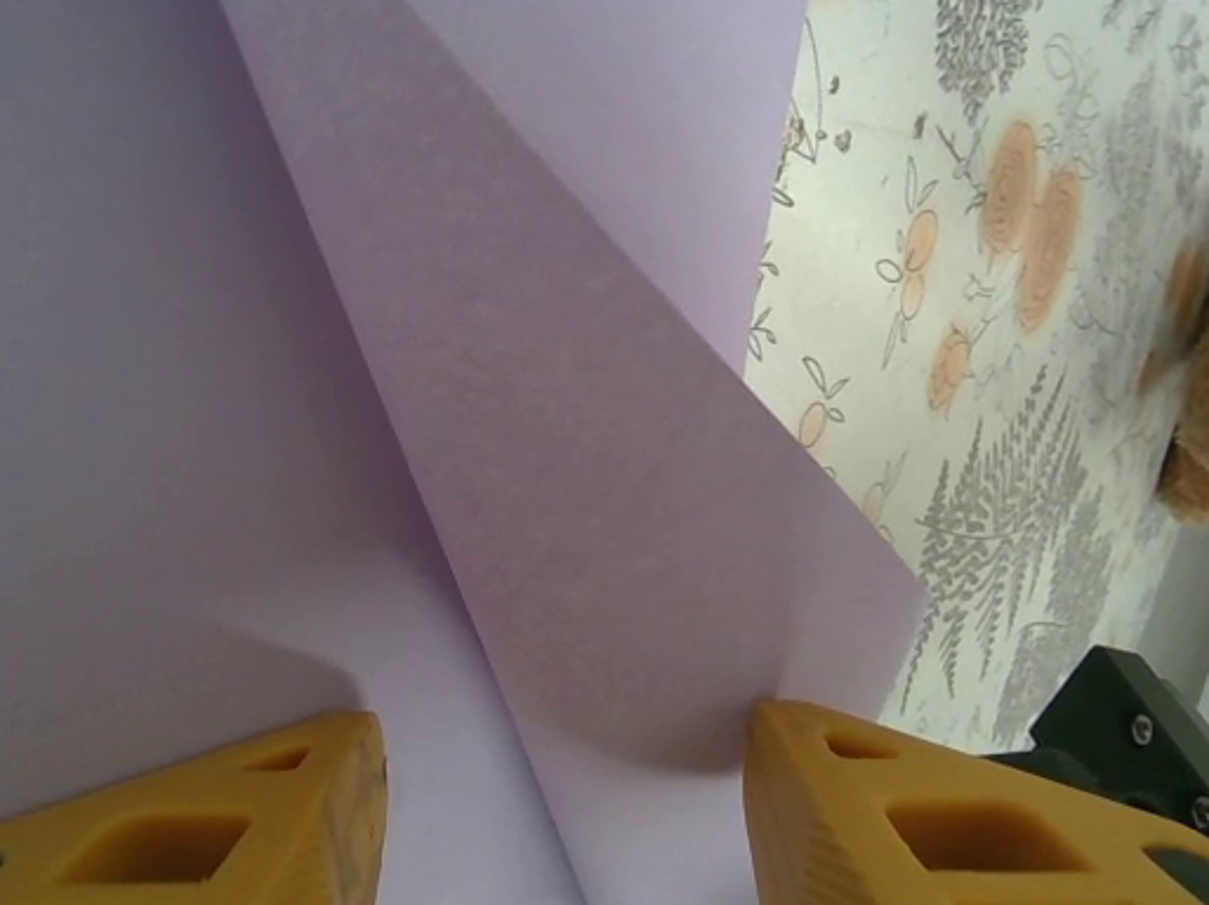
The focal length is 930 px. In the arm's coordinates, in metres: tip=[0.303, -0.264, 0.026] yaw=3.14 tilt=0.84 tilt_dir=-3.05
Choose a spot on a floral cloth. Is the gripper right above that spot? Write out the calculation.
Floral cloth: at (1056, 64)
Where the gripper would land: (521, 724)
Gap right in the picture ≈ 0.170 m
Gap up in the picture ≈ 0.060 m
Picture right, in the arm's axes = (cos(yaw), sin(yaw)) = (cos(3.14), sin(3.14)) = (-1.000, 0.002)
Picture up, in the arm's axes = (-sin(yaw), cos(yaw)) = (-0.002, -1.000)
Move = gap right · picture right + gap up · picture up = 0.170 · (-1.000, 0.002) + 0.060 · (-0.002, -1.000) = (-0.170, -0.060) m
Goal = tip + move = (0.303, -0.264) + (-0.170, -0.060) = (0.133, -0.324) m
Length of the move = √((-0.170)² + (-0.060)²) = 0.180 m
Lined up (within 0.02 m)? 0.180 ≥ 0.02, so no
